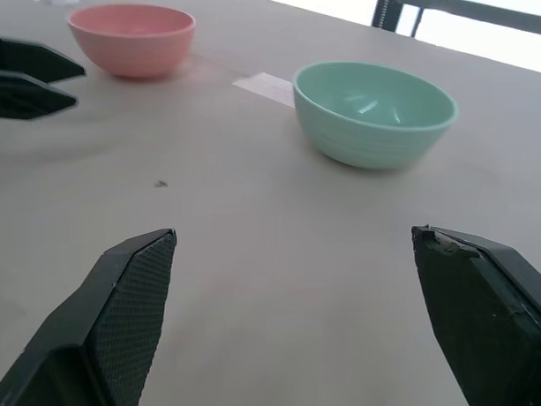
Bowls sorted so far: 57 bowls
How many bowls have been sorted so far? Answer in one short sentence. So far, 57 bowls have been sorted.
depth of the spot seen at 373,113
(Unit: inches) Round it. 13 in.
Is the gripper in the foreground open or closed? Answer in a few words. It is open.
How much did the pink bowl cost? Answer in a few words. Can't tell from the photo.
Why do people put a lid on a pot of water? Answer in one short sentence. A lid traps heat so the water boils faster.
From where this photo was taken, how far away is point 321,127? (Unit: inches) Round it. 10 in.
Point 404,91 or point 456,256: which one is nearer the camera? Point 456,256.
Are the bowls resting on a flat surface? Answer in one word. Yes
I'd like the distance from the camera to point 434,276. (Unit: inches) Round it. 4 in.
